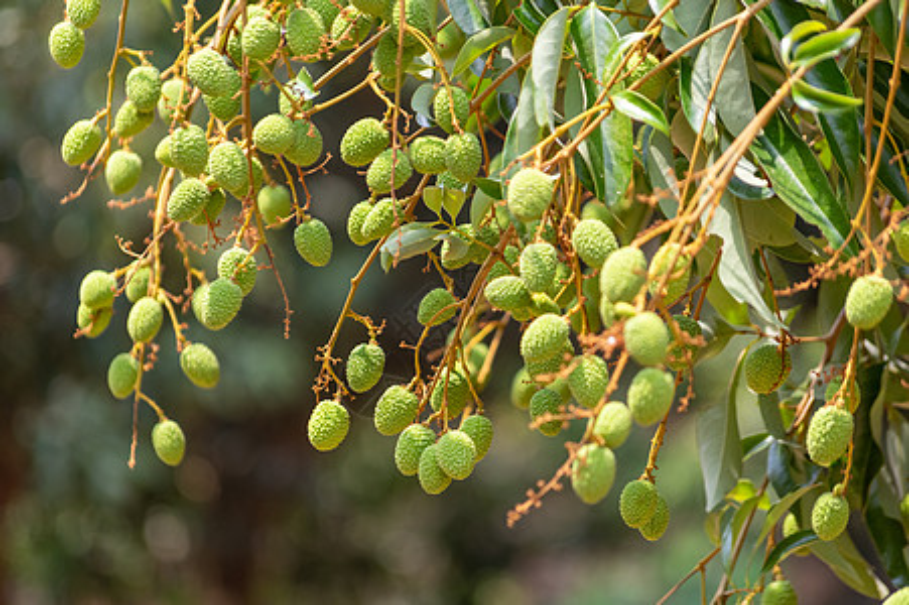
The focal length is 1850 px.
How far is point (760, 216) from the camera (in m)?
0.94
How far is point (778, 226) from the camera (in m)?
0.94
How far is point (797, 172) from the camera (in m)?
0.82
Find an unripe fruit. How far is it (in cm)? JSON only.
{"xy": [674, 273], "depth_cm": 75.9}
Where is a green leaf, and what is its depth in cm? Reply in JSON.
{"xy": [801, 180], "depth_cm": 82.4}
